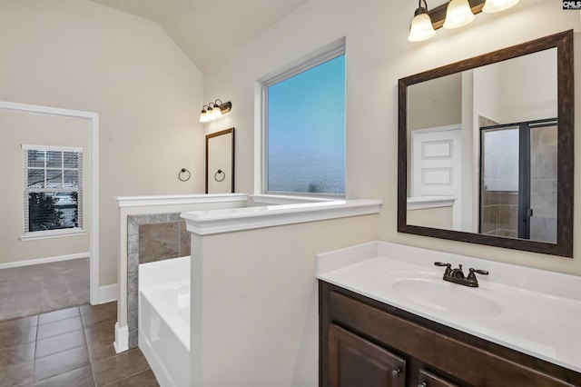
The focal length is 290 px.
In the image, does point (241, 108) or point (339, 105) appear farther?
point (241, 108)

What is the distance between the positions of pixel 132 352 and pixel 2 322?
4.73ft

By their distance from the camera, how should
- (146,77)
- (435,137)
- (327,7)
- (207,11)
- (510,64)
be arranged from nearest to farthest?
(510,64), (435,137), (327,7), (207,11), (146,77)

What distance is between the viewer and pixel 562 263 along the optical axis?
1216 mm

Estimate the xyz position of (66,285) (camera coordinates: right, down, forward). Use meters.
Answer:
(-2.82, 1.16, 3.62)

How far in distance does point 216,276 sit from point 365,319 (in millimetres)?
674

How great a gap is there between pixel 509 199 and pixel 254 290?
1.26 meters

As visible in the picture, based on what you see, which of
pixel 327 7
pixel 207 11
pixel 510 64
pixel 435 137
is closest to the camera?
pixel 510 64

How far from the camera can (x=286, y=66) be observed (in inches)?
104

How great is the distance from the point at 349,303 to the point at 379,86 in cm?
135

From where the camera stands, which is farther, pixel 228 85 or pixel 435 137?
pixel 228 85

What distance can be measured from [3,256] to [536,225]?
6.11 meters

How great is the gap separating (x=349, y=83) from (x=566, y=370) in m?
1.82

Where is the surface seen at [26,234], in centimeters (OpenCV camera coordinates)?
(-408, 64, 445)

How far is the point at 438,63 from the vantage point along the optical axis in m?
1.58

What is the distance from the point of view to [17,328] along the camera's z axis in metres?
2.50

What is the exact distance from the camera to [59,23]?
2.95m

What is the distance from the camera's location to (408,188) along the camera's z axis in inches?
67.9

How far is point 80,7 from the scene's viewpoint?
9.96 feet

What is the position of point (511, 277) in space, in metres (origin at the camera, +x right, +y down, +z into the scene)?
(1.02, 0.39, 1.32)

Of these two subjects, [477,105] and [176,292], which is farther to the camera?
[176,292]

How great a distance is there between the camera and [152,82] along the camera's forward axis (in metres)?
3.52

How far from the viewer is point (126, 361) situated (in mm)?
2088
